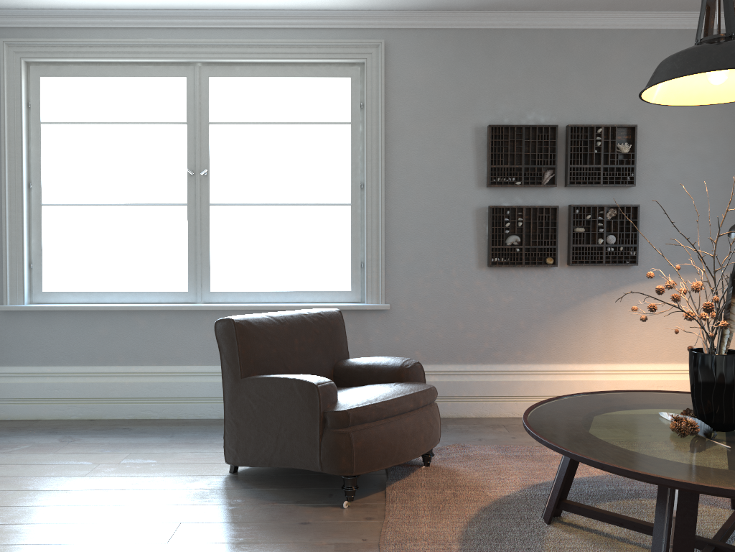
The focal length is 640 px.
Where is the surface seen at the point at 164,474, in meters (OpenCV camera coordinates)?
(-1.02, 1.02, 3.21)

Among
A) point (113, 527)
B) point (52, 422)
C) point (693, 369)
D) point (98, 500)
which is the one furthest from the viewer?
point (52, 422)

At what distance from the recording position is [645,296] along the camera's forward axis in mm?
4393

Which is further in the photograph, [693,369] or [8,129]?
[8,129]

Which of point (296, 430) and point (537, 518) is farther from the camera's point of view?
point (296, 430)

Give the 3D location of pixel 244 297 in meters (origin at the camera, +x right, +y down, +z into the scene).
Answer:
(-0.85, 0.18, 4.39)

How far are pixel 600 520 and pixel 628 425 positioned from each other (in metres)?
0.46

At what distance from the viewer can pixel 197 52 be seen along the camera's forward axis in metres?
4.30

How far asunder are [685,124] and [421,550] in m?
3.50

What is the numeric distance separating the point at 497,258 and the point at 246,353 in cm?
195

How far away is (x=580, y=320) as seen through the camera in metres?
4.39

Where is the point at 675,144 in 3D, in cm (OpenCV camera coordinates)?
(211, -88, 437)

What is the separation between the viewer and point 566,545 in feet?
7.77

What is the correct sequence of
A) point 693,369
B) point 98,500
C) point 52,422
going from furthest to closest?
1. point 52,422
2. point 98,500
3. point 693,369

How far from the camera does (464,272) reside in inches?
172

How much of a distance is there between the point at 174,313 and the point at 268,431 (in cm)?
169

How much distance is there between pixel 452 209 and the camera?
436cm

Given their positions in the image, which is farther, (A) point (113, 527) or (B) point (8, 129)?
(B) point (8, 129)

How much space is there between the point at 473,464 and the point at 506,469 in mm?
181

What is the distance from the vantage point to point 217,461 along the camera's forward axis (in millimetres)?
3417

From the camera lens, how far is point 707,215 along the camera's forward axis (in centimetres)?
439

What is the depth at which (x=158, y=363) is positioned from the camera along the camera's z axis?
436cm

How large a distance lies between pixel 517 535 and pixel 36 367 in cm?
342
